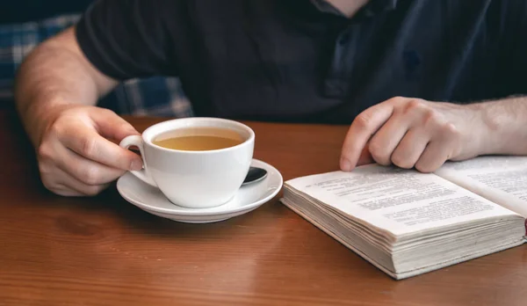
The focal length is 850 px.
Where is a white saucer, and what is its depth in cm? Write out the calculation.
Location: (201, 215)
Edge pixels: (124, 198), (278, 191)
Apparent size = sqrt((278 - 124)**2 + (198 - 191)**2) = 154 px
True size ~ 14.2 cm
Distance = focal length * true size / apparent size = 850 * 14.2 / 154 = 78.4 cm
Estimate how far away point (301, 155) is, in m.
0.93
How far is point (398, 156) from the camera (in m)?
0.84
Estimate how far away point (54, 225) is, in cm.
77.0
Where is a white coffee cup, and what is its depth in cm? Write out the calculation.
Location: (193, 166)
Edge pixels: (121, 145), (249, 166)
Apparent size = sqrt((249 - 121)**2 + (166 - 145)**2) = 130 px
True size ~ 11.5 cm
Distance = focal length * true size / apparent size = 850 * 11.5 / 130 = 75.2 cm
